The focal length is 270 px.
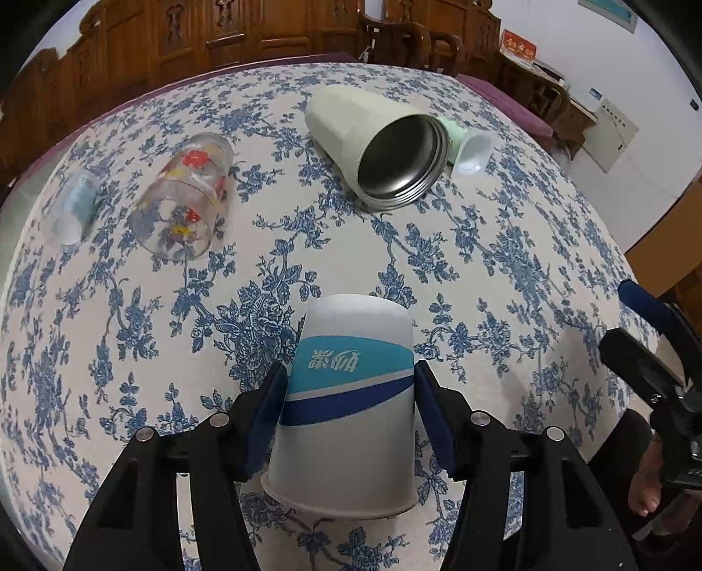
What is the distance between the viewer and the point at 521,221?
24.9cm

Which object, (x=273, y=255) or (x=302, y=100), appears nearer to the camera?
(x=273, y=255)

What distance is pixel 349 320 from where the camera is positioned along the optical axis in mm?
108

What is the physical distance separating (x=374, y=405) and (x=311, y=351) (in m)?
0.032

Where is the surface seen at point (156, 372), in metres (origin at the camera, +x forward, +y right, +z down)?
(0.140, -0.129, 0.049)

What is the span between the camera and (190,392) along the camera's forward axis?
14.0cm

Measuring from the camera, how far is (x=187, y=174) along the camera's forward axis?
5.71 inches

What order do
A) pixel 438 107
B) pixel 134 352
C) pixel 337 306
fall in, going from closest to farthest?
pixel 337 306, pixel 134 352, pixel 438 107

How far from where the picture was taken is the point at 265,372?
153mm

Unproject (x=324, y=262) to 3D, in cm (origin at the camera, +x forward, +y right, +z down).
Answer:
(19.2, -1.8, -2.6)

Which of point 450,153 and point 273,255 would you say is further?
point 450,153

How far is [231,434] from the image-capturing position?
0.231ft

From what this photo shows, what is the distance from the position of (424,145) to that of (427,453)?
0.242 metres

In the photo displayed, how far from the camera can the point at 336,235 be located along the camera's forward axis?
8.05 inches

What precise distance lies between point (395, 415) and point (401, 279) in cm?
11.8

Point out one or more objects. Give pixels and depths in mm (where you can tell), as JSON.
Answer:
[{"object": "cream steel-lined mug", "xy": [377, 149], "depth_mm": 216}, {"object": "small clear cup", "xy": [75, 206]}, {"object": "flowered tablecloth", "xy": [483, 272], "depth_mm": 207}, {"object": "flower-printed glass", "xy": [184, 197]}, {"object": "white paper cup", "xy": [351, 395], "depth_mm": 92}]

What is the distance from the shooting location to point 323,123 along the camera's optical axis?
20.0cm

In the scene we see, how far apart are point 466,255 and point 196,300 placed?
0.215 m
